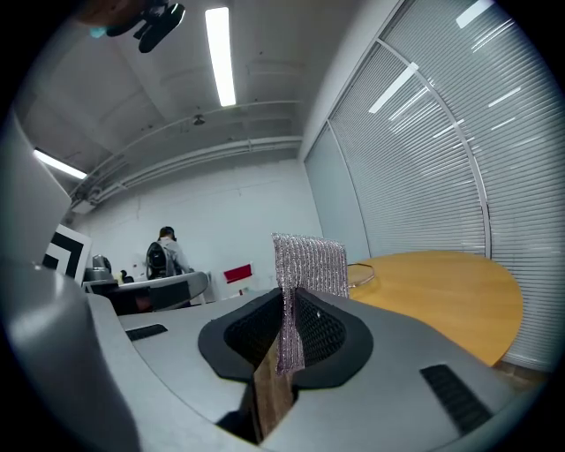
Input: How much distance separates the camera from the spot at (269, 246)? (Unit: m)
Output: Approximately 2.45 metres.
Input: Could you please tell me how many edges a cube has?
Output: A cube has twelve edges.
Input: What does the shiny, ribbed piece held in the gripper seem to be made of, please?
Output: It seems to be made of a soft, shiny silvery fabric.
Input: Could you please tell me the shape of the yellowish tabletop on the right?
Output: Rounded, like an oval
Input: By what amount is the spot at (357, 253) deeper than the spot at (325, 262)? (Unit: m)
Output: Approximately 1.42 metres.
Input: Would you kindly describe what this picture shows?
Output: A gripper holds a piece of shiny silvery material in a white-walled room, with a yellowish table on the right, large blinds-covered windows or partitions, and a person wearing a backpack in the background.
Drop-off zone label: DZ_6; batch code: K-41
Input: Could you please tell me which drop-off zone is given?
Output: DZ_6
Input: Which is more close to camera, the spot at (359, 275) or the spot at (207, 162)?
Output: The spot at (359, 275).
